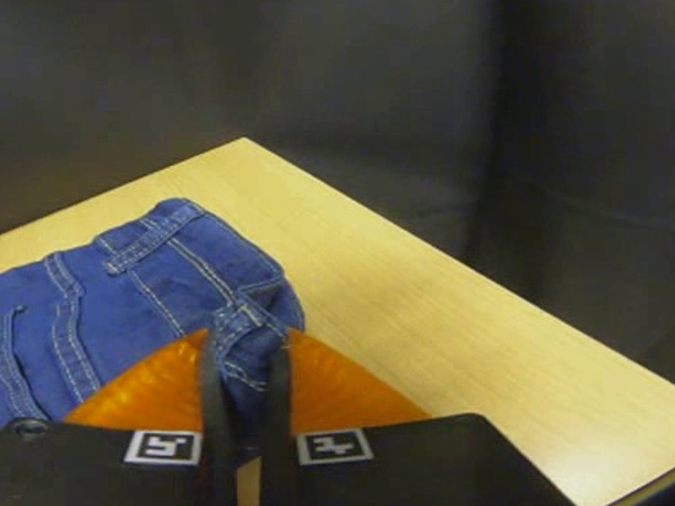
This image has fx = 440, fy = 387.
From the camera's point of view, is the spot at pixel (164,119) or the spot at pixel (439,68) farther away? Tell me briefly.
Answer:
The spot at pixel (439,68), I'd say.
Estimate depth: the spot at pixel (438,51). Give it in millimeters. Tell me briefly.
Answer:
It's about 374 mm away.
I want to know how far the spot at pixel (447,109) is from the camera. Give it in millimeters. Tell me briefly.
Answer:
The depth is 411 mm.
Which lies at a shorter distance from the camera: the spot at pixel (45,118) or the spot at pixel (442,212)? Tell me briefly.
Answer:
The spot at pixel (45,118) is closer to the camera.
